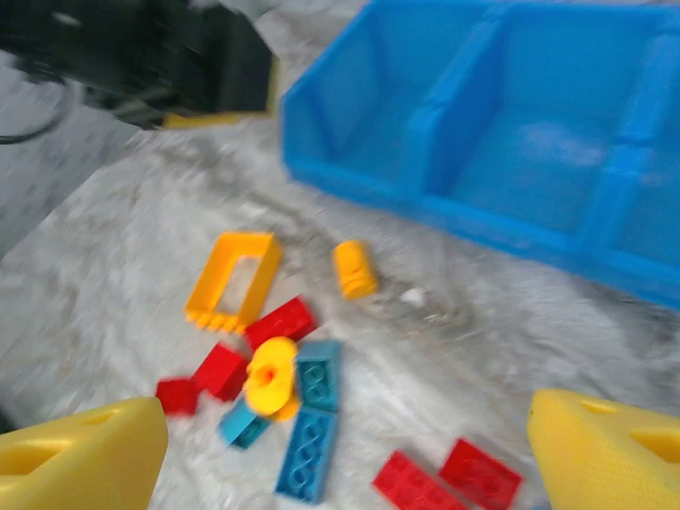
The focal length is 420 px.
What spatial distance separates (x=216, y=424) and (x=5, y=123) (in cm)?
51.2

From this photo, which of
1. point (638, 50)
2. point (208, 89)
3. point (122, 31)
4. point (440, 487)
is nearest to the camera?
point (122, 31)

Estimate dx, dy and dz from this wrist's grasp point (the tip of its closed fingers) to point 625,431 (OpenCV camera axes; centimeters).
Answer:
(4.7, -0.6, -2.4)

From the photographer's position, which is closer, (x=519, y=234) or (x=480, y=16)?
(x=519, y=234)

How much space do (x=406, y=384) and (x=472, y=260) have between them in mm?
133

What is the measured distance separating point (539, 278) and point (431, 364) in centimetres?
12.5

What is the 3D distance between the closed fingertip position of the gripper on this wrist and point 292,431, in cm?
25.7

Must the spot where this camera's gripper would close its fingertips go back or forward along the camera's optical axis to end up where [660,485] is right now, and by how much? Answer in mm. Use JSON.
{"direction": "back", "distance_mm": 37}

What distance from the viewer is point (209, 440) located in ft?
1.18

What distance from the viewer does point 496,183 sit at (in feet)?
1.42

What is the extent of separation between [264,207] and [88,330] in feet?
0.78

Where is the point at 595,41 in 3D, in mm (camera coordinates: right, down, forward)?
(246, -207, 397)

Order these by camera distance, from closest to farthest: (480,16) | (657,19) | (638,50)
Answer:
(657,19) → (638,50) → (480,16)

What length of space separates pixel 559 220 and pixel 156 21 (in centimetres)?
36.1

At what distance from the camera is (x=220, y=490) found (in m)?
0.33

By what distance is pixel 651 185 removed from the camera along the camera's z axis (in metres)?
0.39

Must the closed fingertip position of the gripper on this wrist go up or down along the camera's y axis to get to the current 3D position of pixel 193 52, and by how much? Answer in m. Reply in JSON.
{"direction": "up", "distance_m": 0.138}

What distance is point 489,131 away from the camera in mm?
475

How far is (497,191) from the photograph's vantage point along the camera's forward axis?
427 mm

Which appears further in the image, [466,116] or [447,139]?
[466,116]

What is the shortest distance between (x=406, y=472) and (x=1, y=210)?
2.123ft

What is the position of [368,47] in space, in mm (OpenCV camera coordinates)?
(32, -250, 495)

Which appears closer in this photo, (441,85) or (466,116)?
(441,85)

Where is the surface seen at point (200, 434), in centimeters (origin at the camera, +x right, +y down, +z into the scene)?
(-12.4, 15.7, 36.3)

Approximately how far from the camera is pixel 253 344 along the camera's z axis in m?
0.38

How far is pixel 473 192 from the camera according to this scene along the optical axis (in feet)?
1.42

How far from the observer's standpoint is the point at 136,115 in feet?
0.80
